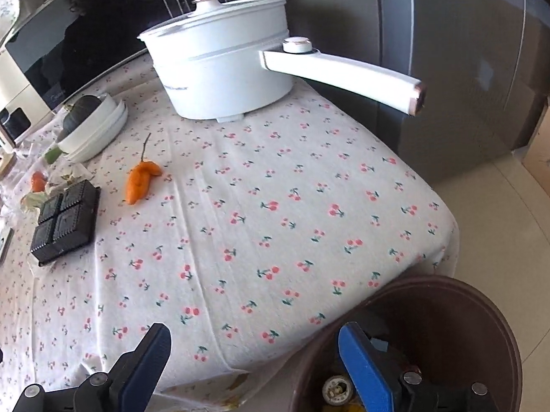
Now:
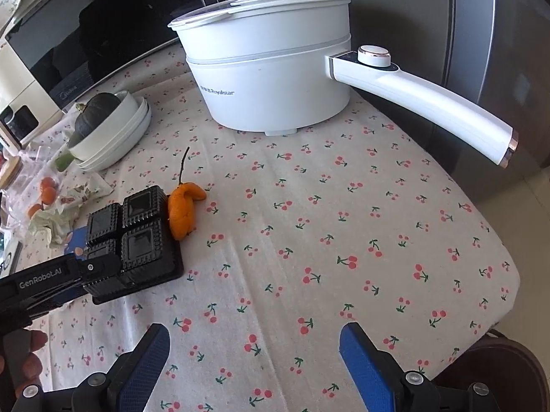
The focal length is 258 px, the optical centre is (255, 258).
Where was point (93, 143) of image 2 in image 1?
[77, 138]
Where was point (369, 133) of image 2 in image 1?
[305, 112]
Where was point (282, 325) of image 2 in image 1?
[211, 256]
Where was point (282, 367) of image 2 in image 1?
[208, 288]
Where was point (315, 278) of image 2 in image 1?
[241, 219]
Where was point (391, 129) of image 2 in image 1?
[327, 108]
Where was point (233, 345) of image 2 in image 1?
[172, 274]
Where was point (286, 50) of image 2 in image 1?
[228, 49]
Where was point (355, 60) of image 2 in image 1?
[282, 50]
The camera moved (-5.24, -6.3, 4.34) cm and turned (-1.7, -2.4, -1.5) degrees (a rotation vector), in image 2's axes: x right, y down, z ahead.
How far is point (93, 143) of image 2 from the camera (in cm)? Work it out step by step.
Match in image 1: (77, 138)
Lens distortion: too large to triangulate
Depth by eye ≈ 32.5 cm
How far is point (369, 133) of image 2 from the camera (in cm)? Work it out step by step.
Match in image 1: (305, 112)
Lens distortion: too large to triangulate
Depth by eye ≈ 27.8 cm
